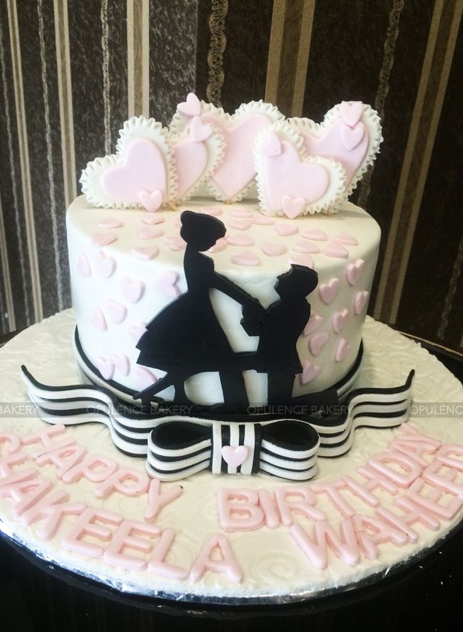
The black silhouette couple at pixel (206, 337) has a width of 11.6 centimeters.
Side to side, the width of the pink fondant heart on cookie at pixel (138, 175) is about 4.8 centimeters.
The pink fondant heart at pixel (237, 152) is roughly 6.3 centimeters across.
Of the two, the black silhouette couple at pixel (206, 337) and the pink fondant heart at pixel (237, 152), the farther is the pink fondant heart.
